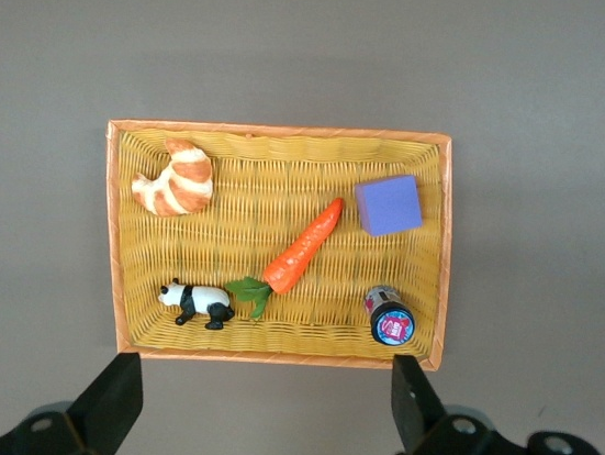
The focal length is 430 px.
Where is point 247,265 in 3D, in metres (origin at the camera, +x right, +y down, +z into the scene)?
(-0.072, 0.050, 0.560)

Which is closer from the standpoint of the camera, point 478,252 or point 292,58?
point 292,58

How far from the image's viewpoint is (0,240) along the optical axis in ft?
1.808

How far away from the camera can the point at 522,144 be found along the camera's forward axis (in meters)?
0.548

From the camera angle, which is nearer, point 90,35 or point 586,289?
point 90,35

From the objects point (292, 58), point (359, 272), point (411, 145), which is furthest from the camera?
point (359, 272)

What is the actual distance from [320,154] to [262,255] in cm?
15.0

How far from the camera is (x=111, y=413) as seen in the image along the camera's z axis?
0.128 m

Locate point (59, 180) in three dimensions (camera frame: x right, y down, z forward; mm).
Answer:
(-315, -61, 542)

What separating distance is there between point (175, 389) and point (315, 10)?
20.96 inches

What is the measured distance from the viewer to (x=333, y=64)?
529 mm

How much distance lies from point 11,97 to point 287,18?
0.364 m

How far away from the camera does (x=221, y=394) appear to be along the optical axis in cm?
58.8

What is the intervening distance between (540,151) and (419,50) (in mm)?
203

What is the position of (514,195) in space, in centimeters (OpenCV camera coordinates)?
(27.6, -4.2, 55.7)

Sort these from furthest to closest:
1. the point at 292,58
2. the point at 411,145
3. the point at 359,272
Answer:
the point at 359,272
the point at 292,58
the point at 411,145

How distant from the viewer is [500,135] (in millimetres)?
546

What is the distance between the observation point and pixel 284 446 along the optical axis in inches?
23.66

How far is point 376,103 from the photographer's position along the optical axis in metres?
0.537

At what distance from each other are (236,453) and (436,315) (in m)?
0.343

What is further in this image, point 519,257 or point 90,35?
point 519,257

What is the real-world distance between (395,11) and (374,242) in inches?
11.39

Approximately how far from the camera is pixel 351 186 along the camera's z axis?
54.7 centimetres
